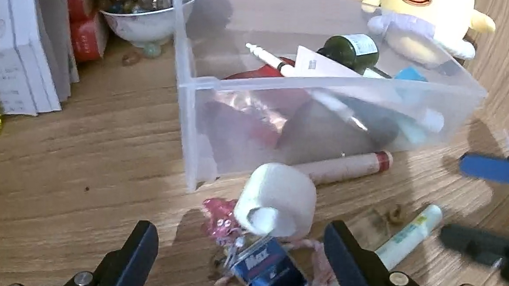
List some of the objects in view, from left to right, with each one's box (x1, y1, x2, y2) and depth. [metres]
red box: [70, 11, 109, 62]; 0.205 m
white tape roll: [234, 163, 316, 238]; 0.123 m
dark green bottle: [318, 34, 379, 75]; 0.229 m
white green tube: [376, 204, 443, 271]; 0.133 m

